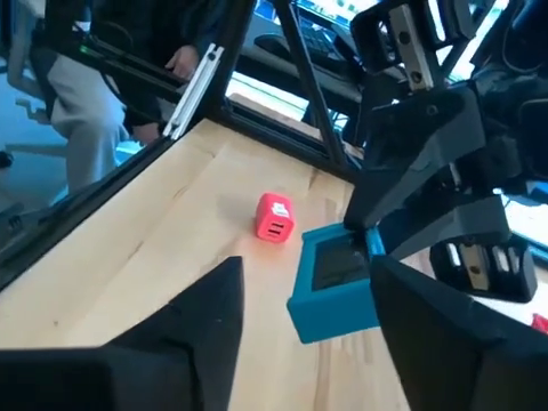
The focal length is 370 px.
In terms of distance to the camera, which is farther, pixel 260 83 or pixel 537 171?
pixel 260 83

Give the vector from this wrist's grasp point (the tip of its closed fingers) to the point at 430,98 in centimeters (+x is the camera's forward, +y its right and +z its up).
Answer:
(6.8, 6.4, 7.0)

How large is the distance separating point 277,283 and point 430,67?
221 mm

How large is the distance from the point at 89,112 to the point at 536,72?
3.609ft

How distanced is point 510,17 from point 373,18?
4.86 inches

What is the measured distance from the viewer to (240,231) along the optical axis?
1.253 feet

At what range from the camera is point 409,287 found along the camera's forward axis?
0.082m

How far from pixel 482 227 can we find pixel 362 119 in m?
0.732

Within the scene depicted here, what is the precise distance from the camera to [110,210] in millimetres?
333

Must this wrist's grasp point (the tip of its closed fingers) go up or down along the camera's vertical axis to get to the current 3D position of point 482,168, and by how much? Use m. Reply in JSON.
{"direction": "up", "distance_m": 0.038}

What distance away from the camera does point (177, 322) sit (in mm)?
66

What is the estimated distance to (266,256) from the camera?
0.365m

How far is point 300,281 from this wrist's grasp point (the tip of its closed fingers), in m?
0.031

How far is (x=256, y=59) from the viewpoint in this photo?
0.835 metres

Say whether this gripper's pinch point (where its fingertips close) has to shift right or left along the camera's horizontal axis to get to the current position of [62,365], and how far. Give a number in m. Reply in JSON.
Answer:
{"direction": "left", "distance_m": 0.033}

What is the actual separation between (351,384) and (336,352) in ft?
0.090

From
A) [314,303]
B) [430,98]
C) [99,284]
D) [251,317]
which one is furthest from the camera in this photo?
[251,317]

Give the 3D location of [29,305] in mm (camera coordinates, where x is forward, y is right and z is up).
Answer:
(235, -155, -63)

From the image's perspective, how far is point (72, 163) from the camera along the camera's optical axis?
1.121 meters

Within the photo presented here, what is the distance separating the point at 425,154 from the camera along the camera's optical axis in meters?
0.171

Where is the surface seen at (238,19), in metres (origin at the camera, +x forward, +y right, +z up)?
(0.499, -0.049, 0.252)

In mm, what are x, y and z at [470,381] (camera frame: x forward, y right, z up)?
(62, 33, -30)

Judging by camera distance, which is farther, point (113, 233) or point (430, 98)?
point (113, 233)

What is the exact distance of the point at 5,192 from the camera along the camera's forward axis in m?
1.411

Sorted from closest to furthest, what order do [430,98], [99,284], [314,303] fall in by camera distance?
[314,303] → [430,98] → [99,284]

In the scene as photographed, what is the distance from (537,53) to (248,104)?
20.18 inches

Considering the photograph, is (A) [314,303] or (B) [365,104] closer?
(A) [314,303]
